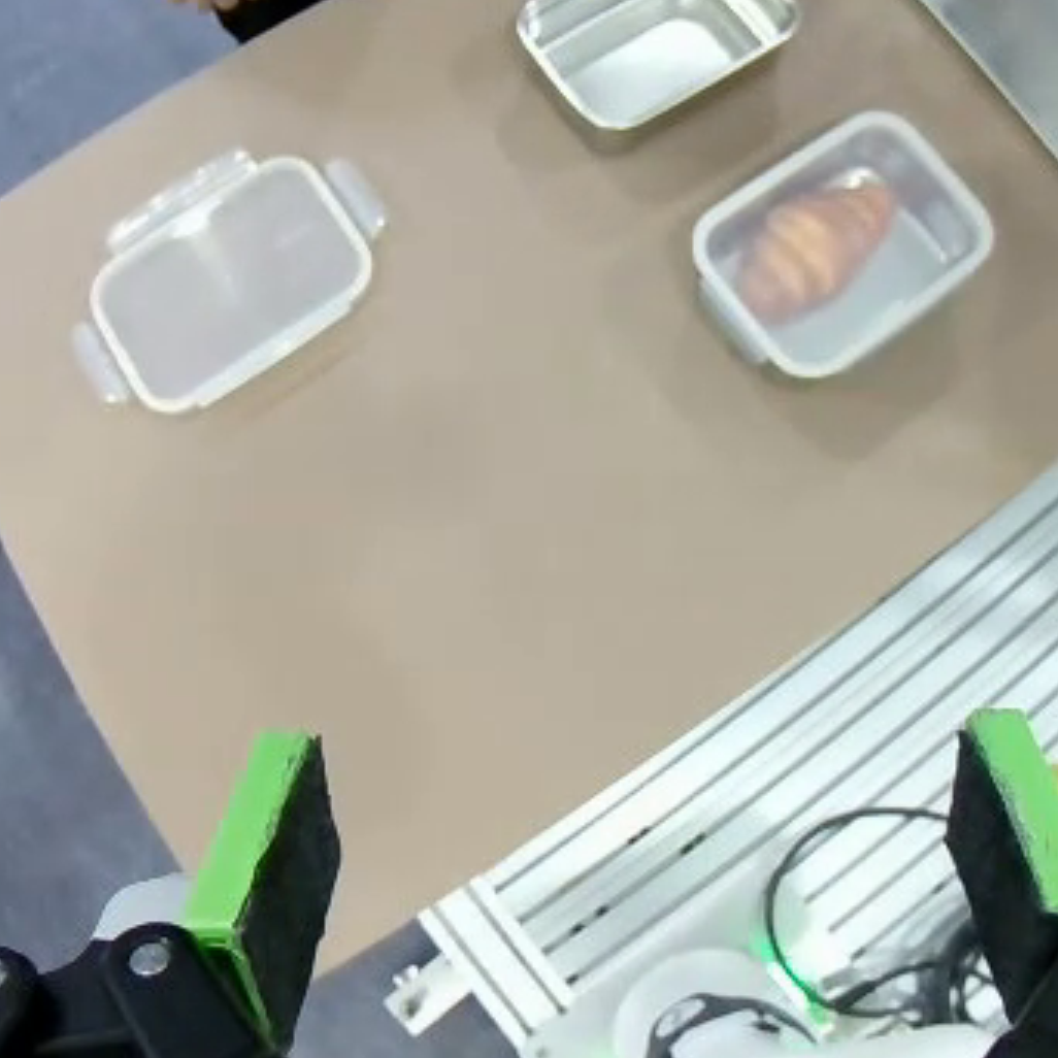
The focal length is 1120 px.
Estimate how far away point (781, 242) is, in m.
0.739
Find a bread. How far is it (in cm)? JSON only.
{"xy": [812, 245], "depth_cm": 73.5}
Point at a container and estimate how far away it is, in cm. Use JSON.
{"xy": [935, 245], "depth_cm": 78.1}
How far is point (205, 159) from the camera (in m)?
0.760
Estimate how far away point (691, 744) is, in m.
0.820
